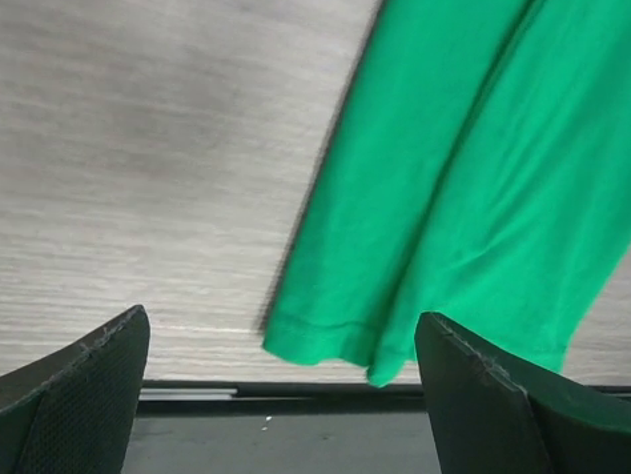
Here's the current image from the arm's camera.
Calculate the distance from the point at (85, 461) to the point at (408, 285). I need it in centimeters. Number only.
17.4
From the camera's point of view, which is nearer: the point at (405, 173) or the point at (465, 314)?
point at (405, 173)
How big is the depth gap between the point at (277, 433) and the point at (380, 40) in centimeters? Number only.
6.8
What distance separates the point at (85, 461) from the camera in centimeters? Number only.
10.1
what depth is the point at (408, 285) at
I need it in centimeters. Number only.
24.9
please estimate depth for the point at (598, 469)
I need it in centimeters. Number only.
6.5
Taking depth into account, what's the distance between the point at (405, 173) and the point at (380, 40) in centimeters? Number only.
5.8
